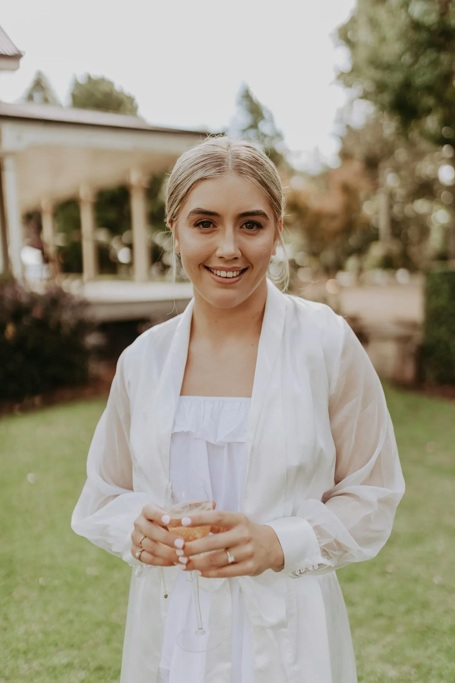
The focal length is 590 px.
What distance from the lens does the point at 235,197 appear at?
160 centimetres

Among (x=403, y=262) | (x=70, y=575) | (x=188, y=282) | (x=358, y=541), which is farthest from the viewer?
(x=403, y=262)

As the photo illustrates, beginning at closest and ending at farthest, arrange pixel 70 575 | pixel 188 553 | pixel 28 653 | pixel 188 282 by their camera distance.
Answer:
pixel 188 553 < pixel 28 653 < pixel 70 575 < pixel 188 282

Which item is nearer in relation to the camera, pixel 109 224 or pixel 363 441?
pixel 363 441

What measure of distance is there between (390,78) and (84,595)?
863cm

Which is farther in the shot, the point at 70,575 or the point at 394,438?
the point at 70,575

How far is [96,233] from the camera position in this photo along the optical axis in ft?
82.2

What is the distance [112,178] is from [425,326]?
10475 mm

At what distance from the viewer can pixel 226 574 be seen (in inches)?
54.7

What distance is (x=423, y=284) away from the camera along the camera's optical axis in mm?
10422

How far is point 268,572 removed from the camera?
161 centimetres

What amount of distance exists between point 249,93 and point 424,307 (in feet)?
74.7

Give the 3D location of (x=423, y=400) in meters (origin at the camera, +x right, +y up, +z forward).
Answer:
(3.00, -0.90, 8.99)

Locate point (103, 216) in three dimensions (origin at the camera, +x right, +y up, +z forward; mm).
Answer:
(-5519, 5574, 26078)

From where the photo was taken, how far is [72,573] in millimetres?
4426

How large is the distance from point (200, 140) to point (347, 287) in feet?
78.9

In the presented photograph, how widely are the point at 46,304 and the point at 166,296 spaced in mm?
4202

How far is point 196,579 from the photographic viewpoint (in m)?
1.57

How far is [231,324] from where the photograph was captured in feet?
6.04

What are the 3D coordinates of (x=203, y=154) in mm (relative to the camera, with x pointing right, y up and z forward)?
(-67, 527, 1652)

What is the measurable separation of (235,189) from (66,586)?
3636 millimetres

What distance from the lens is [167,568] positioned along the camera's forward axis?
1.73 metres

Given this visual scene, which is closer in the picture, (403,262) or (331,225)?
(331,225)
